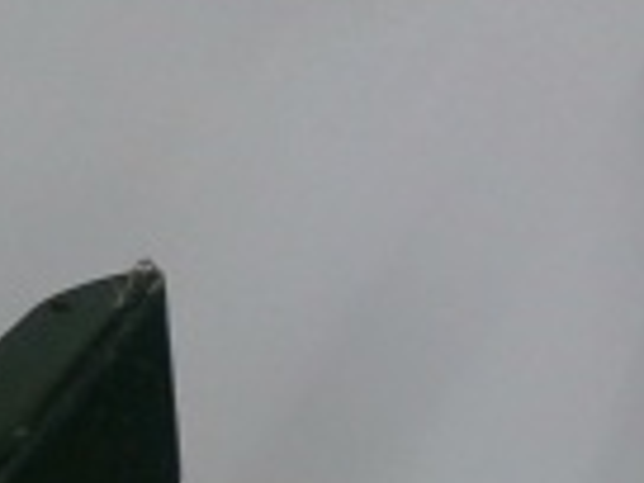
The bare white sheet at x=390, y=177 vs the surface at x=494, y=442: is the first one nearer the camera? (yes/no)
no
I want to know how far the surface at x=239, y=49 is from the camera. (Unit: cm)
~31.7 centimetres
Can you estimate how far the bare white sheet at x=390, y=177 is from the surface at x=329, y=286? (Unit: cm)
~3.6 centimetres
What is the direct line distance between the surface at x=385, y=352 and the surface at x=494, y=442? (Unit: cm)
~3.6 centimetres
